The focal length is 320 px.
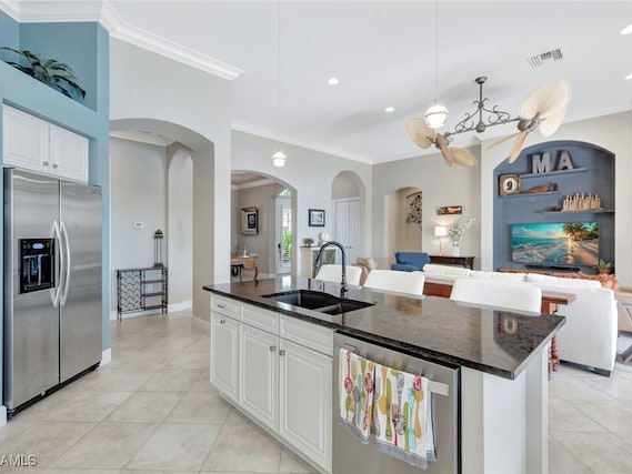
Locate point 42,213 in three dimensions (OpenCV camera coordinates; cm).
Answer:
(-213, -18, 249)

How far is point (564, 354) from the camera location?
3.26 meters

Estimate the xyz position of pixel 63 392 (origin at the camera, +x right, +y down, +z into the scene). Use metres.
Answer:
(-2.11, 1.30, 2.67)

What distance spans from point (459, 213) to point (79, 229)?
267 inches

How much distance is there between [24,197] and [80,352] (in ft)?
4.64

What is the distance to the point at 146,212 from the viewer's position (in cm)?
536

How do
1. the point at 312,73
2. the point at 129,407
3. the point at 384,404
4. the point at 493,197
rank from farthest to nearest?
the point at 493,197
the point at 312,73
the point at 129,407
the point at 384,404

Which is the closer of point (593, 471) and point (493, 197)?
point (593, 471)

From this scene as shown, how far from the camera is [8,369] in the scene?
2266mm

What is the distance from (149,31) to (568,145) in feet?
23.1

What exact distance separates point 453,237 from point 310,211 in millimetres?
3140

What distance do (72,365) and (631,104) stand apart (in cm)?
805

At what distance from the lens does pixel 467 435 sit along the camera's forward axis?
3.77ft

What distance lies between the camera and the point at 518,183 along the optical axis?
642cm

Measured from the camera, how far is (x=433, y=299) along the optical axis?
2.15 m

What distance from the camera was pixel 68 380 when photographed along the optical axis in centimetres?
277

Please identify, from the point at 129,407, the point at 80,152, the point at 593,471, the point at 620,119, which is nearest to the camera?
the point at 593,471

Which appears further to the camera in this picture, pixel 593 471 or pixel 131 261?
pixel 131 261

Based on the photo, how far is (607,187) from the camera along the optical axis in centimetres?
570

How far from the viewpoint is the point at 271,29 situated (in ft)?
10.5

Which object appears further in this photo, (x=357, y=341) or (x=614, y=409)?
(x=614, y=409)

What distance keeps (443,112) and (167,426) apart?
136 inches

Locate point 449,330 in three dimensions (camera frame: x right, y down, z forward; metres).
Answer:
(0.61, 0.43, 1.47)
